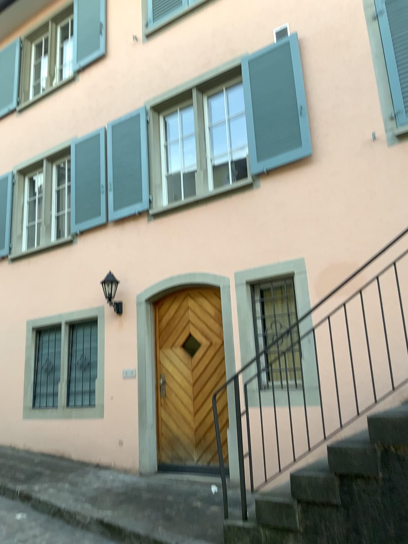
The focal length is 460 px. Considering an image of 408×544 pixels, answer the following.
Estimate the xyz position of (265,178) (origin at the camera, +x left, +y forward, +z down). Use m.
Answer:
(-0.65, 4.89, -0.99)

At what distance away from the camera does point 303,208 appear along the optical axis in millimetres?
4613

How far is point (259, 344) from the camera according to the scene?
187 inches

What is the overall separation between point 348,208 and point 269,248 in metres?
0.88

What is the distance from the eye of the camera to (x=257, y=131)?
4902 millimetres

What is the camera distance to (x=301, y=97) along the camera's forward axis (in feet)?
15.6

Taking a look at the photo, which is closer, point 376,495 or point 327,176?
point 376,495

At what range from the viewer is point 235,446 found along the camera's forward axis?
11.1ft

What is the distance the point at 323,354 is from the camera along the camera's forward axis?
4.25m

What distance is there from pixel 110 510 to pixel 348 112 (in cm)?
431

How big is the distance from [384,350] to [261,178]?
216 centimetres

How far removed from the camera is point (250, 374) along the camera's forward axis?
4.61 meters

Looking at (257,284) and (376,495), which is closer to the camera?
(376,495)

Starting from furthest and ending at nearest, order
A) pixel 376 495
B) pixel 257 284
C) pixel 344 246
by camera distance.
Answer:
pixel 257 284 > pixel 344 246 > pixel 376 495

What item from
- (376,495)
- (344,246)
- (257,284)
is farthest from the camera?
(257,284)

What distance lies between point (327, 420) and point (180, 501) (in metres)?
1.51

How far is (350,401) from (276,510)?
4.42 feet

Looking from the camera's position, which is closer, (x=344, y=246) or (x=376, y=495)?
(x=376, y=495)

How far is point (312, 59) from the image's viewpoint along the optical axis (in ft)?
15.5

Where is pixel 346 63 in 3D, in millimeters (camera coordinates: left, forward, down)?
(-1416, 4555, -2067)

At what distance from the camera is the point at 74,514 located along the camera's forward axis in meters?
3.95

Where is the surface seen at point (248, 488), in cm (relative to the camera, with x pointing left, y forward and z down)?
(-32, 329, 158)

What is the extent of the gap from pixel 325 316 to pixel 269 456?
1.43m
